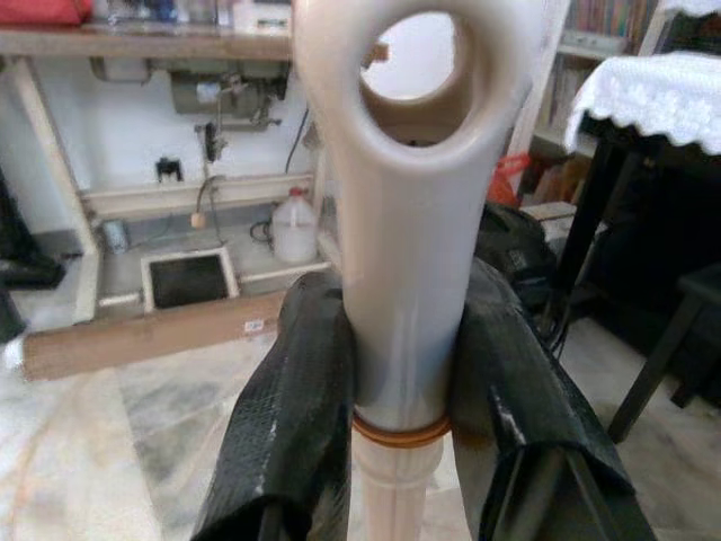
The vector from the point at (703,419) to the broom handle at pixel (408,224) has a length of 140.9 centimetres.
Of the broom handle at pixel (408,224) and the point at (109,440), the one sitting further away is the point at (109,440).
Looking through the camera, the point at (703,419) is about 113.5 centimetres away.
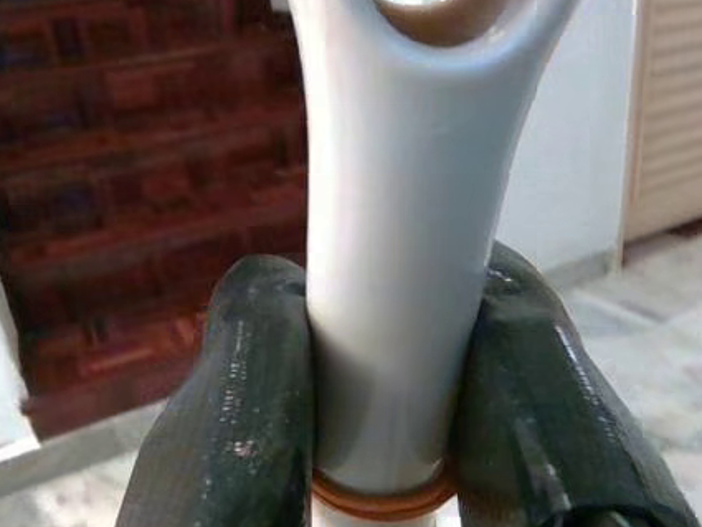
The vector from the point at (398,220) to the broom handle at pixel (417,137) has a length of 0.9 centimetres.
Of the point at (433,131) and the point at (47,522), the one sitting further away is the point at (47,522).
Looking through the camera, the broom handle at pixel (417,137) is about 6.1 centimetres away.
